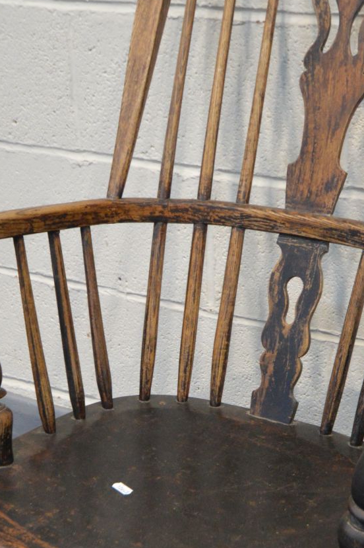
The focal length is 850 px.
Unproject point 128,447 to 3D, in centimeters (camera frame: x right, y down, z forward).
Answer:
(-7, 22, 107)

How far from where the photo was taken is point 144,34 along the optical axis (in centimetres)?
120

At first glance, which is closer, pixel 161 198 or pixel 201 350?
pixel 161 198

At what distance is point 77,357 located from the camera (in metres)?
1.10

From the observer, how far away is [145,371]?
1208 mm

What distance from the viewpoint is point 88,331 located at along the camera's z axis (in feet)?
5.42

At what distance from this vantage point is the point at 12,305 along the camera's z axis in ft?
5.64

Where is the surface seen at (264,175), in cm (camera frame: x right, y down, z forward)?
(13, -15, 138)

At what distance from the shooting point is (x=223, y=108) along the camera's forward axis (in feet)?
4.53

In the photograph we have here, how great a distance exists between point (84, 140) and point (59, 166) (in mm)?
78

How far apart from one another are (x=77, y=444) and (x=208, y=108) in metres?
0.57

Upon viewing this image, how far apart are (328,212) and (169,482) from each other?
1.36 ft

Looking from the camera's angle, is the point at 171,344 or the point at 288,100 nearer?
the point at 288,100

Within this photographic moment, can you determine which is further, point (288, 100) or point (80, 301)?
point (80, 301)

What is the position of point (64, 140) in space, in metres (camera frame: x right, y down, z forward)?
(-0.21, -0.23, 1.54)

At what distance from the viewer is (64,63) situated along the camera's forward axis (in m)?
1.49

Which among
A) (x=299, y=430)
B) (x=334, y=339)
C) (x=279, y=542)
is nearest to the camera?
(x=279, y=542)

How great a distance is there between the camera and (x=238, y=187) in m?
1.32

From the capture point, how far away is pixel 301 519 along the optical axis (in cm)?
92

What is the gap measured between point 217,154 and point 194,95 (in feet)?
0.33

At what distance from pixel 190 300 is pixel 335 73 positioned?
359 millimetres

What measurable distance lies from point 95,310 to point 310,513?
404 mm

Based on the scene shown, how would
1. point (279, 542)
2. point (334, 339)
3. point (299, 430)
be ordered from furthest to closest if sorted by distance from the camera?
point (334, 339) > point (299, 430) > point (279, 542)
